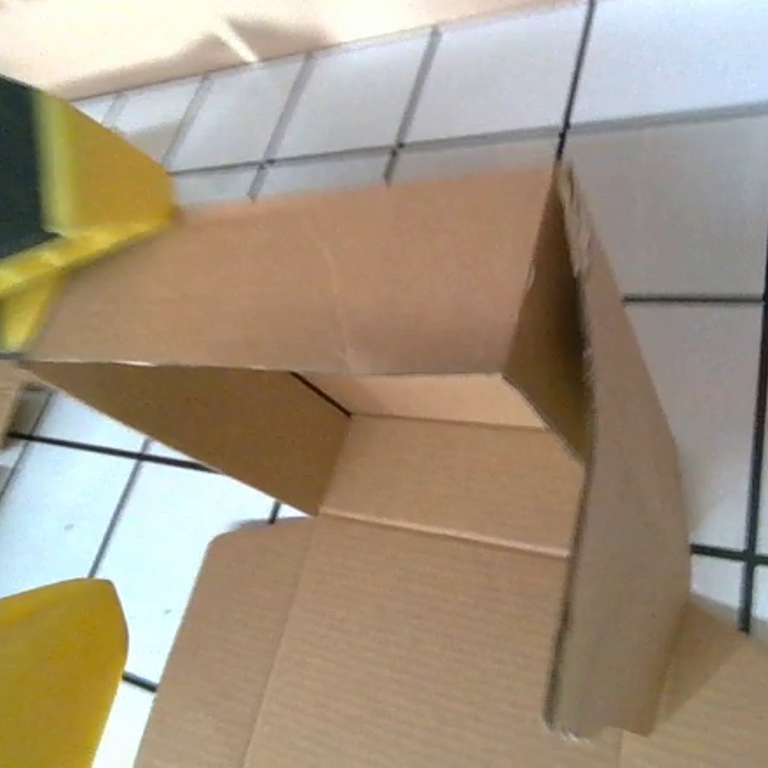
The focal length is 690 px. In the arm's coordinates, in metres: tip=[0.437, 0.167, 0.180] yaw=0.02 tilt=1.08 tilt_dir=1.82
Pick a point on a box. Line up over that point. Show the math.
Box: pixel (405, 358)
Going straight down, the gripper lands at: (634, 711)
Gap right in the picture: about -0.012 m
Gap up in the picture: about 0.050 m
Picture right, in the arm's axes = (cos(yaw), sin(yaw)) = (cos(0.02), sin(0.02)) = (1.000, 0.020)
Picture up, in the arm's axes = (-sin(yaw), cos(yaw)) = (-0.020, 1.000)
Move = gap right * picture right + gap up * picture up = -0.012 * (1.000, 0.020) + 0.050 * (-0.020, 1.000) = (-0.013, 0.050) m
Target = tip + move = (0.437, 0.167) + (-0.013, 0.050) = (0.424, 0.217) m
Distance to move = sqrt((-0.013)^2 + 0.050^2) = 0.052 m
Lined up before the move (within 0.02 m)? 0.052 >= 0.02, so no
